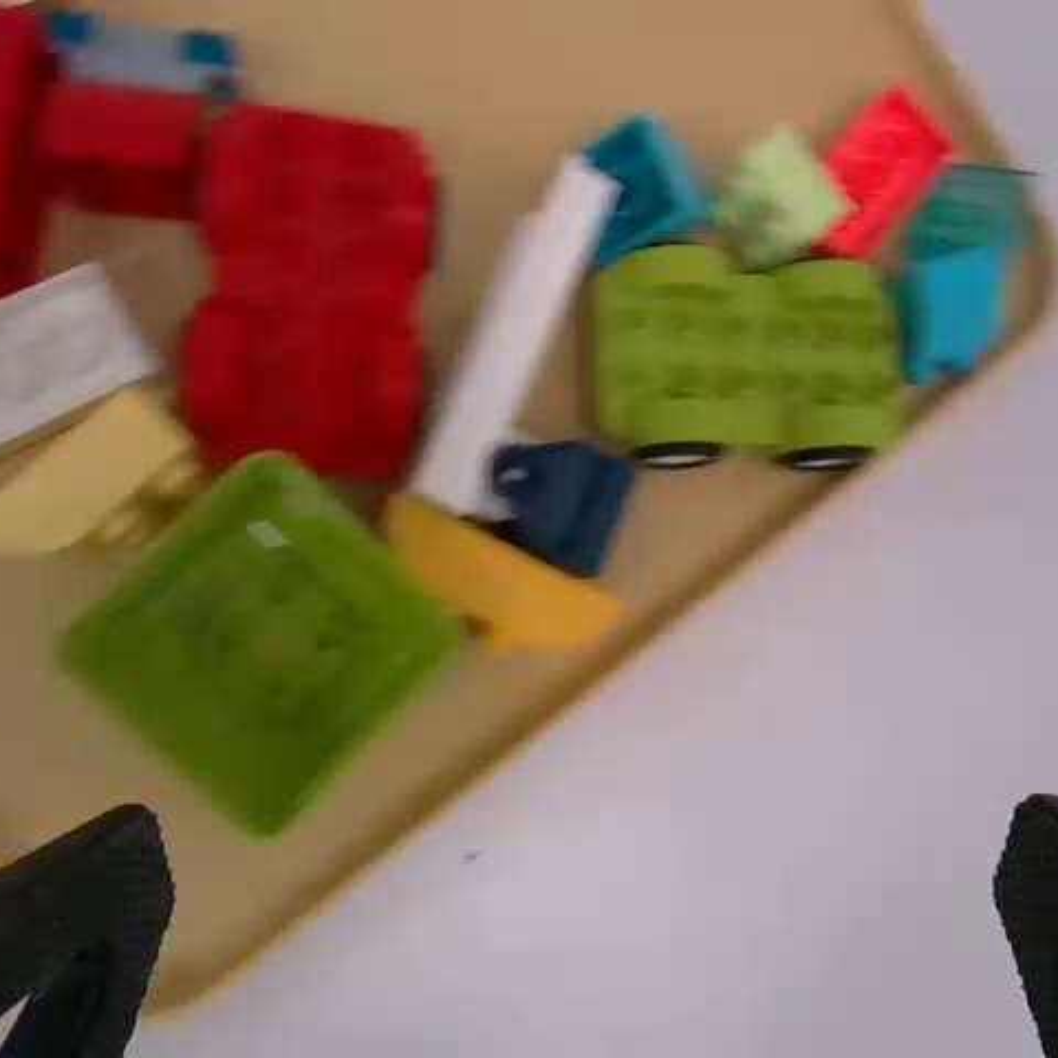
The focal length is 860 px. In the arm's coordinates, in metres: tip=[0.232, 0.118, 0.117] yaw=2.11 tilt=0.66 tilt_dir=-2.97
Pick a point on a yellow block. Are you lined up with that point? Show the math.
Yellow block: pixel (527, 605)
Going straight down, the gripper lands at: (436, 743)
Gap right in the image ≈ 0.017 m
Gap up in the image ≈ 0.036 m
Image right, in the arm's axes = (cos(yaw), sin(yaw)) = (cos(2.11), sin(2.11)) = (-0.513, 0.858)
Image up, in the arm's axes = (-sin(yaw), cos(yaw)) = (-0.858, -0.513)
Move = gap right × image right + gap up × image up = 0.017 × (-0.513, 0.858) + 0.036 × (-0.858, -0.513) = (-0.040, -0.004) m
Goal = tip + move = (0.232, 0.118) + (-0.040, -0.004) = (0.192, 0.114) m
Length of the move = √((-0.040)² + (-0.004)²) = 0.040 m
Lined up (within 0.02 m)? 0.040 ≥ 0.02, so no
